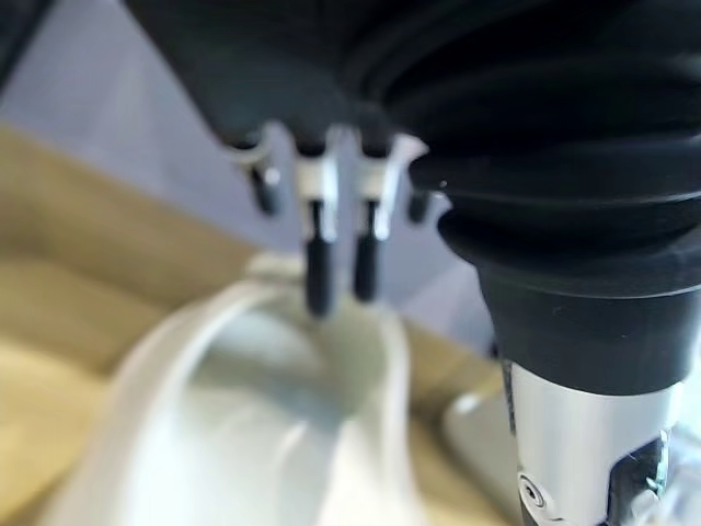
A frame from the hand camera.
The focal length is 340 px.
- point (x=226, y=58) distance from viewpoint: 8 cm.
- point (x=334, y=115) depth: 9 cm.
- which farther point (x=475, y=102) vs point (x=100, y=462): Point (x=100, y=462).
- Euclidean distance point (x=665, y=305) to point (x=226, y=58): 11 cm.
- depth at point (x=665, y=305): 7 cm.
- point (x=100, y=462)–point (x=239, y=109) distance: 19 cm.
